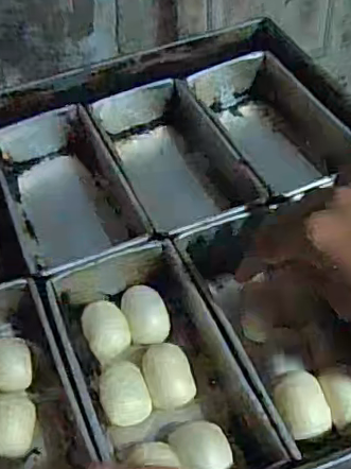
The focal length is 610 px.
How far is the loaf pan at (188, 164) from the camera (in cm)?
58.0
